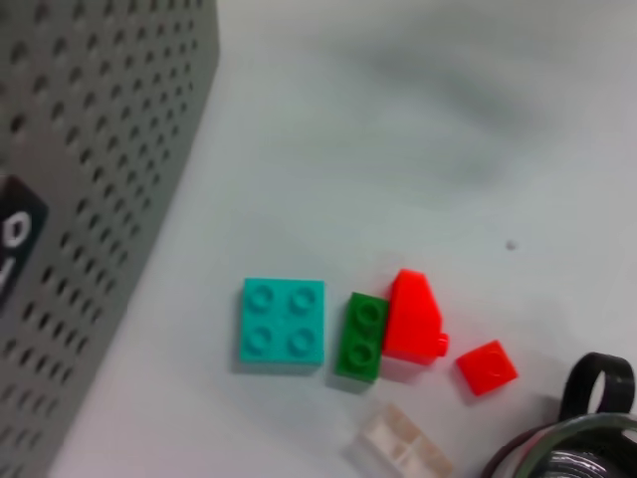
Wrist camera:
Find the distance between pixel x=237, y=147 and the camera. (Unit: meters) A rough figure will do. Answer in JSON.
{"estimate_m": 0.26}

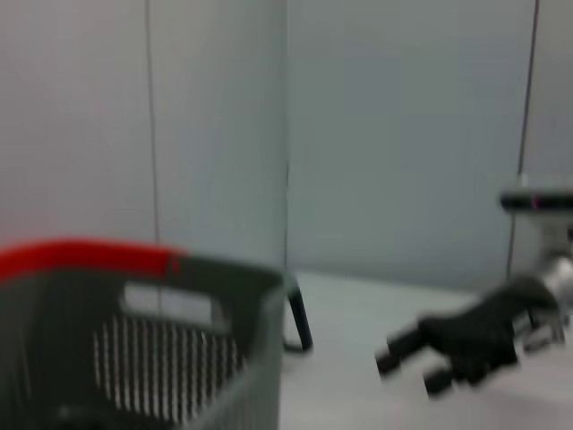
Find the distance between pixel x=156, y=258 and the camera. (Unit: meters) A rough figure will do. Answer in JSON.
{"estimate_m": 0.47}

